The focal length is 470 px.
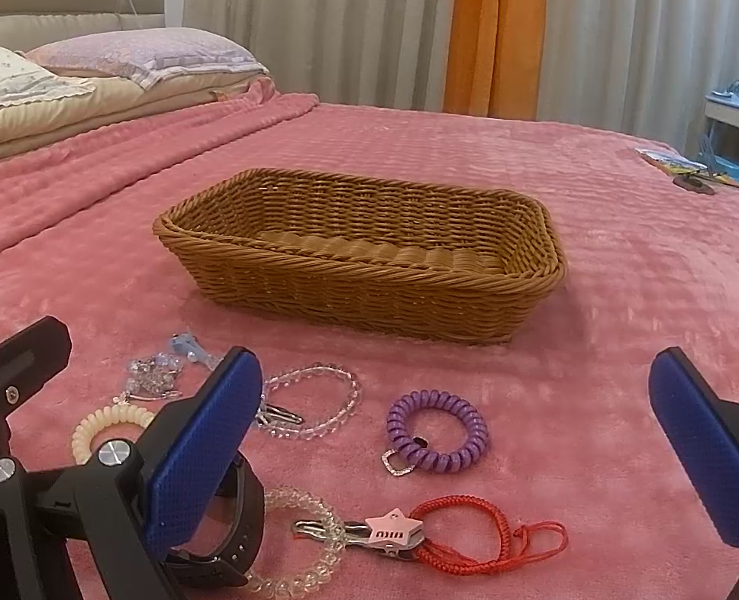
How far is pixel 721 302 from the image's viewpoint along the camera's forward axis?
343mm

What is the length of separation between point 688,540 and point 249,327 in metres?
0.288

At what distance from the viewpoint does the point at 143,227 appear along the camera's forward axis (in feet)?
1.538

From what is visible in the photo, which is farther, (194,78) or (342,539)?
(194,78)

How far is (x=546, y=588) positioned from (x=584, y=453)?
0.278ft

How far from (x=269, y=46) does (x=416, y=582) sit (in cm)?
230.6

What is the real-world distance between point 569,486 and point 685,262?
35.1cm

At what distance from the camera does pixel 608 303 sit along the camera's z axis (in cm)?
35.2

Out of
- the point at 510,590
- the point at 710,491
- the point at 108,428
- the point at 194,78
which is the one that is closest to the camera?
the point at 710,491

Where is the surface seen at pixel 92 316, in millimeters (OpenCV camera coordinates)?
(-212, 21, 315)

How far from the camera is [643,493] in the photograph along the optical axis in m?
0.186

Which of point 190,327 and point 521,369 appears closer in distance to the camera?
point 521,369

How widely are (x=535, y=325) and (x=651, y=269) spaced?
7.17 inches

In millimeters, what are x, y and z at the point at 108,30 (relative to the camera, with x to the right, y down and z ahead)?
(-987, -879, 1287)

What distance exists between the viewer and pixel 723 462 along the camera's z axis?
0.062 meters

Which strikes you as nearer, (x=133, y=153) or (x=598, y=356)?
(x=598, y=356)

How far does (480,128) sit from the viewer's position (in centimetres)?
115.5

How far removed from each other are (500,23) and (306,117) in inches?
44.84

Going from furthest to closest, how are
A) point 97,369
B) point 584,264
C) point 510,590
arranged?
point 584,264 > point 97,369 > point 510,590

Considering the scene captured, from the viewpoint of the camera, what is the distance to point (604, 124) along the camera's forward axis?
6.033ft

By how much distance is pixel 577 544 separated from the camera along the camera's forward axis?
0.168m

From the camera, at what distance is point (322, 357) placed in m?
0.294

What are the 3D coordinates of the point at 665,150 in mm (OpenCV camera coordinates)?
(874, -428, 1148)
